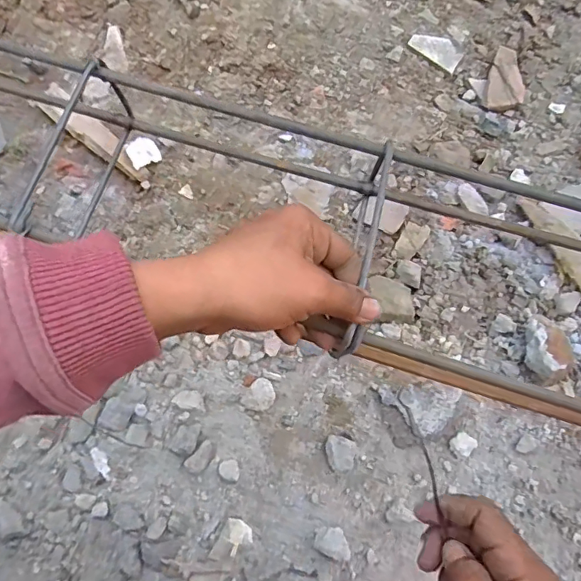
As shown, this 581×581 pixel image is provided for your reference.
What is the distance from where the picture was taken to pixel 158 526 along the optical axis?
49.2 cm

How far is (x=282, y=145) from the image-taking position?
2.095ft

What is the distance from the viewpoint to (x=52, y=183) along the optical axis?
2.041 feet

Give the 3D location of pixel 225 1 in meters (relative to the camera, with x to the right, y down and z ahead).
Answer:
(-0.092, -0.411, 0.701)

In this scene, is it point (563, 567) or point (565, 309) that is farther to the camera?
point (565, 309)

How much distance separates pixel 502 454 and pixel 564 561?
0.107 meters

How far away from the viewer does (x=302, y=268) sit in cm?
25.1

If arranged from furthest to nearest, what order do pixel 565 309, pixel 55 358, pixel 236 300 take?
pixel 565 309 > pixel 236 300 > pixel 55 358

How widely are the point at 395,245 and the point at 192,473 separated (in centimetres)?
34.3

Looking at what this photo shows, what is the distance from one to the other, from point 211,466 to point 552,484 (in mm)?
352

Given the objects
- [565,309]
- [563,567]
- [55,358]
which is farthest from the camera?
[565,309]

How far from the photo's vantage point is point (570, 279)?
56.6 cm

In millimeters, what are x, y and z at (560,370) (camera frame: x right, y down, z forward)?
(278, 82, 509)

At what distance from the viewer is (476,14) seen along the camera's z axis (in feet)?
2.320

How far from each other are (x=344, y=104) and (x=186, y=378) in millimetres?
400

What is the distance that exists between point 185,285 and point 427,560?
22.1 centimetres

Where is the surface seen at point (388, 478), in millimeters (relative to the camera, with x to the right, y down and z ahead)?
(101, 193, 507)

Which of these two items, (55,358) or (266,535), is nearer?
(55,358)

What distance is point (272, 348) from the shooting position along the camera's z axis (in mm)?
559

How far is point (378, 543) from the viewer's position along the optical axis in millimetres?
484

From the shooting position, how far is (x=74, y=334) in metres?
0.216

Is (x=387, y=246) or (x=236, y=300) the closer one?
(x=236, y=300)

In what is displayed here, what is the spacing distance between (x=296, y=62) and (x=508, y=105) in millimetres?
285
